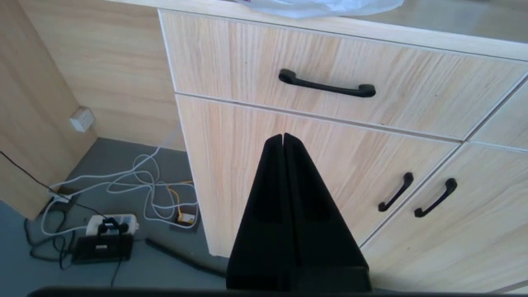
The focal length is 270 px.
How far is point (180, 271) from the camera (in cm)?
100.4
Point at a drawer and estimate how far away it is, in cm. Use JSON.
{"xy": [440, 87], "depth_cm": 32.8}
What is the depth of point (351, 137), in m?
0.41
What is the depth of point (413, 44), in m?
0.30
